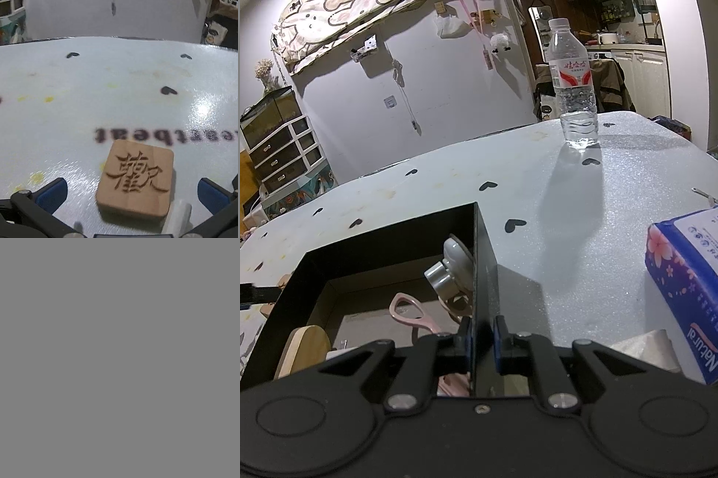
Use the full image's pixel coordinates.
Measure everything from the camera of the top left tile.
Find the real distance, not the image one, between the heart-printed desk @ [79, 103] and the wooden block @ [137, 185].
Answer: Approximately 15.6cm.
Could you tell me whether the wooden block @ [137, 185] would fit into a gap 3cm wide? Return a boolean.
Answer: False
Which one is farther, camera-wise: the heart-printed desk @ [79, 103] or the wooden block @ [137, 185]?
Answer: The heart-printed desk.
